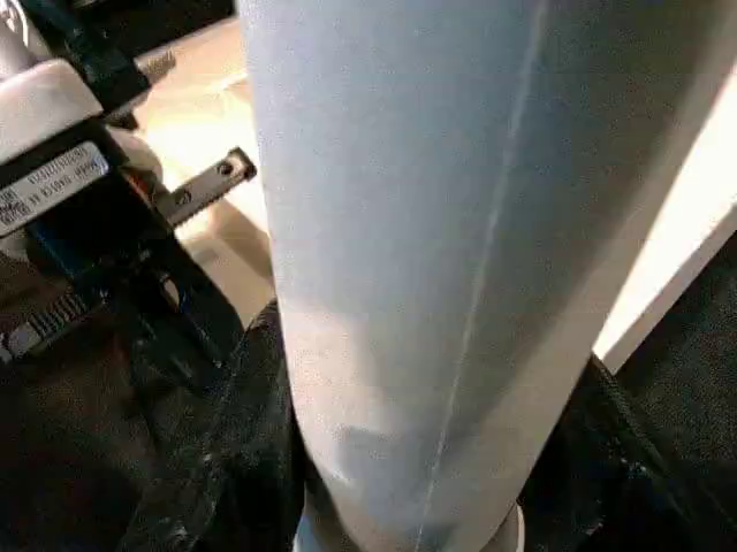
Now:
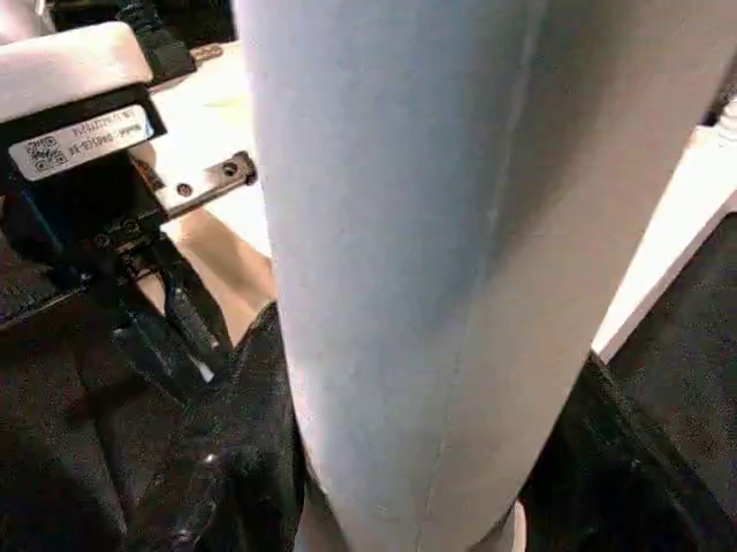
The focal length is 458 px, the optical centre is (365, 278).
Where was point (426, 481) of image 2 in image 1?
moved
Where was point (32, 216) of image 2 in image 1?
[52, 252]
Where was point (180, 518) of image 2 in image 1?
on the gripper
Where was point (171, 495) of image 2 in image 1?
on the gripper
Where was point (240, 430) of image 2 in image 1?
on the gripper
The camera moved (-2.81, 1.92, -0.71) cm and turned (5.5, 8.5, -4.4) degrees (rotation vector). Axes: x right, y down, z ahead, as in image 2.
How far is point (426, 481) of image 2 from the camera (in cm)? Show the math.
Same point in image 1: it moved, so can't triangulate
Depth ≈ 6.7 cm
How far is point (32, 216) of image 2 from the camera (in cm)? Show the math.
Same point in image 1: (52, 252)
Lens distortion: small
Without the rotation = (52, 252) rotated by (-5.5, -8.5, 4.4) degrees = (-57, 266)
Parallax in x = -57 − 32 = -89 px
Pixels from centre = -57 − 365 = -422 px
Depth = (focal length × move right − pixels from centre × move ahead) ÷ parallax = (458 × (-2.81) − (-422) × (-0.71)) ÷ (-89) = (-1286.98 − 299.62) ÷ (-89) = -1586.6 ÷ (-89) = 17.8 cm
